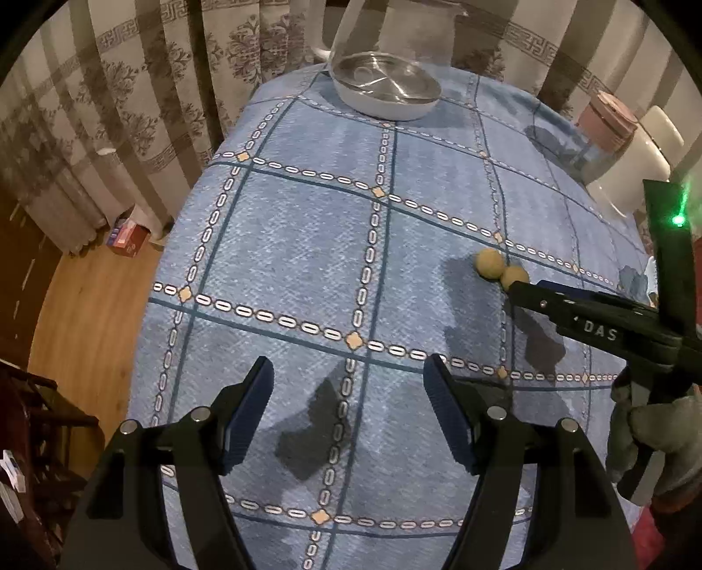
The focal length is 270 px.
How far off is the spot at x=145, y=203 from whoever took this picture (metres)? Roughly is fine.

0.74 meters

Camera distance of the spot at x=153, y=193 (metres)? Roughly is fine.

0.69 meters

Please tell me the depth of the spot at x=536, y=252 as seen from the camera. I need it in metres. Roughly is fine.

0.24 meters

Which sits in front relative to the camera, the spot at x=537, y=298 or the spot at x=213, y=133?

the spot at x=537, y=298

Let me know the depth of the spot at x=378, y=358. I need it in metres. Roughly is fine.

0.18 meters

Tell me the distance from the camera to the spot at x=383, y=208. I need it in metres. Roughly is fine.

0.22 meters

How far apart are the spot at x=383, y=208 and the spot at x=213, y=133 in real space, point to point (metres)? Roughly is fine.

0.53 meters

